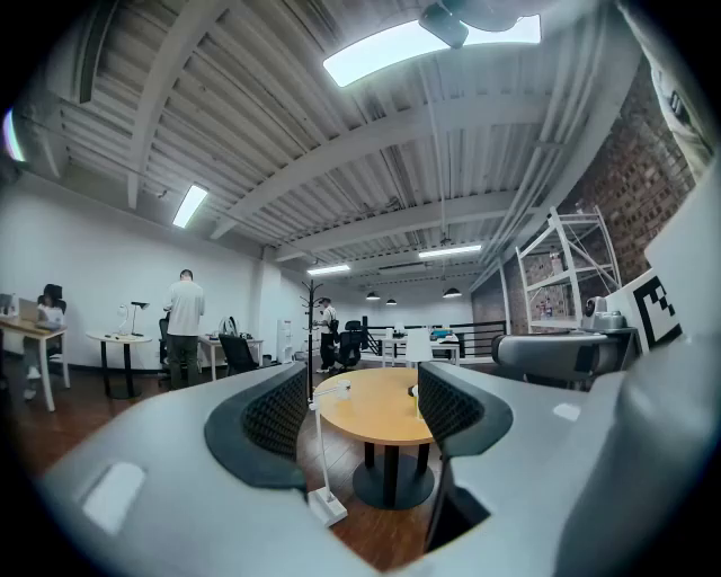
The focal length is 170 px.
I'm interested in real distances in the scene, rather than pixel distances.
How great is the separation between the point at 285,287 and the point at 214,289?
6.049ft

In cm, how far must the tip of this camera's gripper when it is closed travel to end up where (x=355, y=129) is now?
190.3

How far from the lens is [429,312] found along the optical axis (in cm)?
507.4

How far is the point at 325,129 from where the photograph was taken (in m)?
1.28

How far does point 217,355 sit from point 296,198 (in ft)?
10.75

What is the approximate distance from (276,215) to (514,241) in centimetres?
460.1

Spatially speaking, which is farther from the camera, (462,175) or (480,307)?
(480,307)

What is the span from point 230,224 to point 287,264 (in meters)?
2.17

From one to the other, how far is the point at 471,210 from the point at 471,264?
3.15 meters

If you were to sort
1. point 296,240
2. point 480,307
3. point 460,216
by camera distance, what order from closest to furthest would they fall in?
point 460,216, point 296,240, point 480,307

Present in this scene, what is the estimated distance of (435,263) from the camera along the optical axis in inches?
182.86

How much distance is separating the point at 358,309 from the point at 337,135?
467.3 centimetres

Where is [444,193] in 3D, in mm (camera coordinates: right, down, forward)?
(1206, -1336, 2146)

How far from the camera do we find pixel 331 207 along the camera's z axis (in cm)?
256.8

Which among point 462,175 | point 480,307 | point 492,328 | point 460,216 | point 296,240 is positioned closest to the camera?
point 462,175

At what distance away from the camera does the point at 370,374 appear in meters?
1.22

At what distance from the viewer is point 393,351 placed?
12.555ft

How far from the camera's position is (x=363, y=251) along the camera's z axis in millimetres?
4342

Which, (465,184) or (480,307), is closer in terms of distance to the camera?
(465,184)

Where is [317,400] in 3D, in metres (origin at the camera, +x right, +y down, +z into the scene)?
(-0.190, 0.500, 0.642)

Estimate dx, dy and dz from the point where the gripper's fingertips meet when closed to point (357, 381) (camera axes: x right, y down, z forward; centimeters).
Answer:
(-3.1, 60.4, 96.1)

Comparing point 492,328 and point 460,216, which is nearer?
point 460,216

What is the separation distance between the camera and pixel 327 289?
522.2 centimetres

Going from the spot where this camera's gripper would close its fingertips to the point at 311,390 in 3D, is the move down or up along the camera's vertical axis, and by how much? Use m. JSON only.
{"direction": "down", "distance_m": 1.318}

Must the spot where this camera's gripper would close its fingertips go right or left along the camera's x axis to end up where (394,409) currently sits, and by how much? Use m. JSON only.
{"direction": "right", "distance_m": 0.151}

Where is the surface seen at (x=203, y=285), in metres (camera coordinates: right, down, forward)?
(-2.900, 0.006, 2.468)

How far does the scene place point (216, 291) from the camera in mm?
2712
